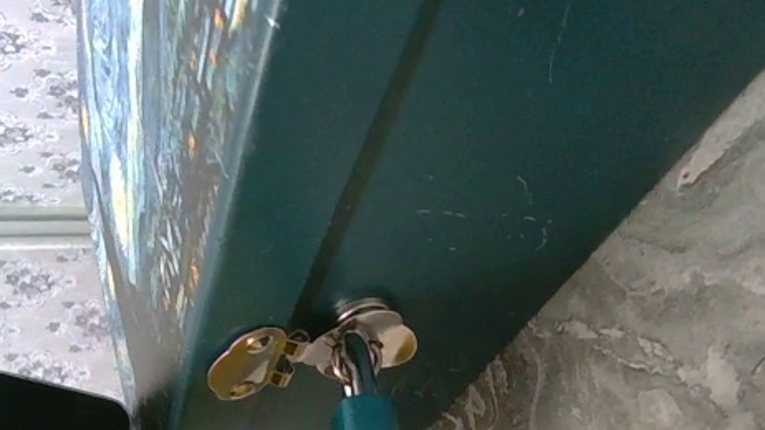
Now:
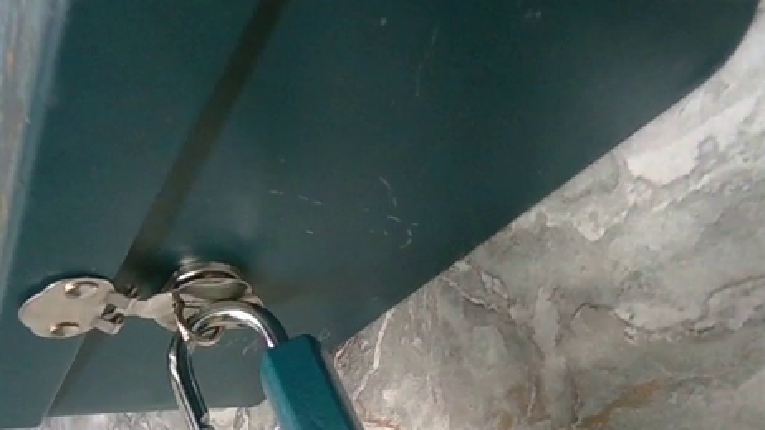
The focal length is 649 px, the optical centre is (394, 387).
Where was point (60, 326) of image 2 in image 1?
moved
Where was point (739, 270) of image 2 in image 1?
out of view
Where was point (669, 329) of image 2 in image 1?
out of view
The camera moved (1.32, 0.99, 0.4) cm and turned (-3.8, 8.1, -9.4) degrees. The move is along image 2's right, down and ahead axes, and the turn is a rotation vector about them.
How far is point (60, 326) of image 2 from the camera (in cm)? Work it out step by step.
Same point in image 1: it moved, so can't triangulate
Estimated depth ≈ 10.5 cm
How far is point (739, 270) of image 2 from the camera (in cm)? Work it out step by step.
Same point in image 1: out of view, so can't triangulate
Estimated depth ≈ 8.1 cm
